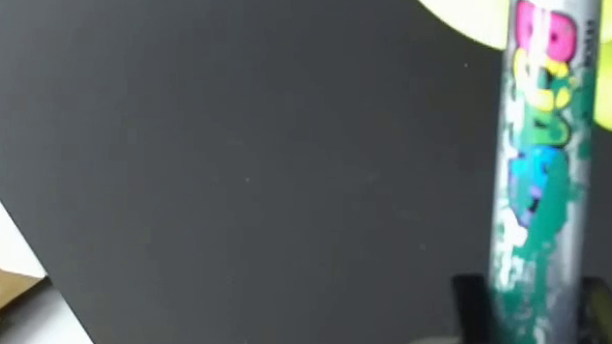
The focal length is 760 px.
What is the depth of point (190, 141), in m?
0.464
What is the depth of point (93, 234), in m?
0.630
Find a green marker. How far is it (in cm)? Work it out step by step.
Location: (546, 107)
Endpoints: (500, 124), (592, 131)
Span in pixels = √((592 − 500)² + (131 − 124)²) = 92 px
Actual span ≈ 1.8 cm
Distance from the camera = focal length × actual span / span in pixels = 760 × 1.8 / 92 = 14.9 cm
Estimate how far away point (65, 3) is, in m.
0.460
